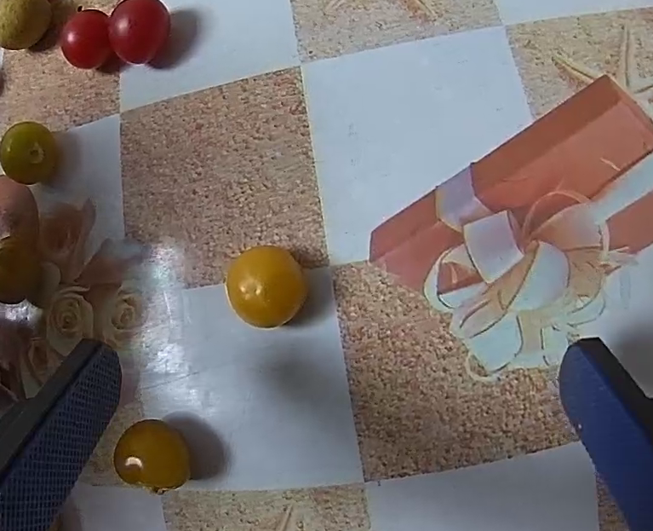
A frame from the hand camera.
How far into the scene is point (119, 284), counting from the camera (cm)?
16.1
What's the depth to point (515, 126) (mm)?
142
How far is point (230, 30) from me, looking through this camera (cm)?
16.2
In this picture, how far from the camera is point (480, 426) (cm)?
13.7
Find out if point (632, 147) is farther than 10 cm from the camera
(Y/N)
Y
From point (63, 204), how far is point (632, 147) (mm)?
188
